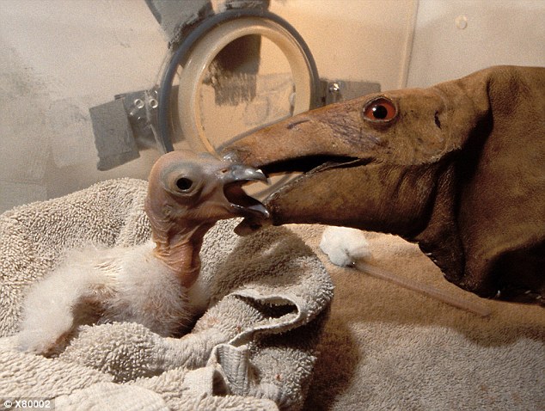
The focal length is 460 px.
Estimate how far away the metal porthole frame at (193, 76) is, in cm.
41.5
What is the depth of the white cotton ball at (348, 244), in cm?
44.1
